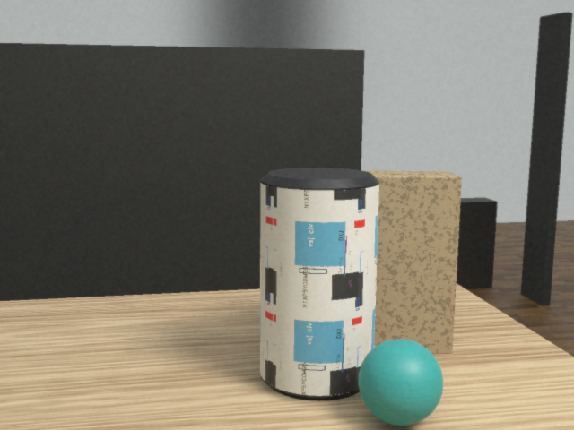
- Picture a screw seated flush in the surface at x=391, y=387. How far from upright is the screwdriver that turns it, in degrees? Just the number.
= 76
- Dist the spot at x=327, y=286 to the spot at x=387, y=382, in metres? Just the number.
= 0.059
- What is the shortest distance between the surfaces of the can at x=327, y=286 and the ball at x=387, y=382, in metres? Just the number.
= 0.011
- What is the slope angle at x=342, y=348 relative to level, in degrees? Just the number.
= 90
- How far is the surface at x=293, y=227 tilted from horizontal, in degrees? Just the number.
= 90
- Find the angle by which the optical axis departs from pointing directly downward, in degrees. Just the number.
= 80
